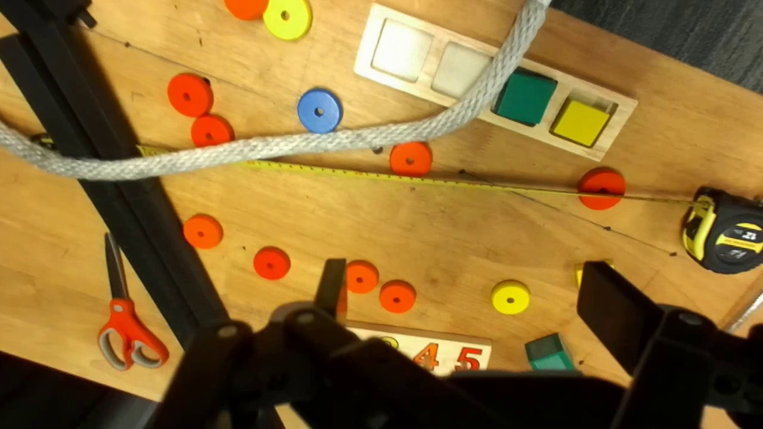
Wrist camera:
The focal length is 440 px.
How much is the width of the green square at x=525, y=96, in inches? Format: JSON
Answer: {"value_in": 1.4}
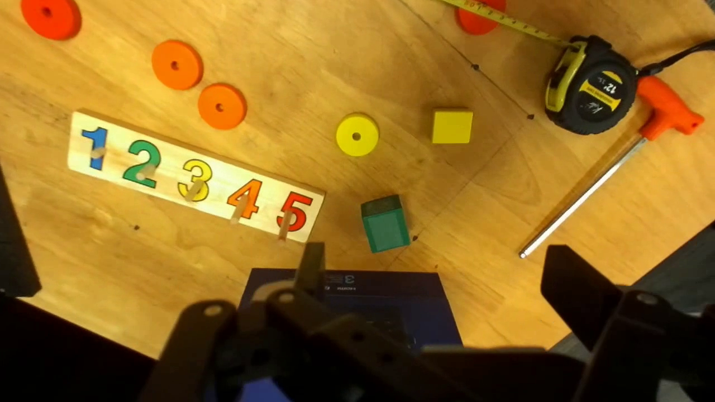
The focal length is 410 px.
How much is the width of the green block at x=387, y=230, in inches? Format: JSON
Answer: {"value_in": 1.5}
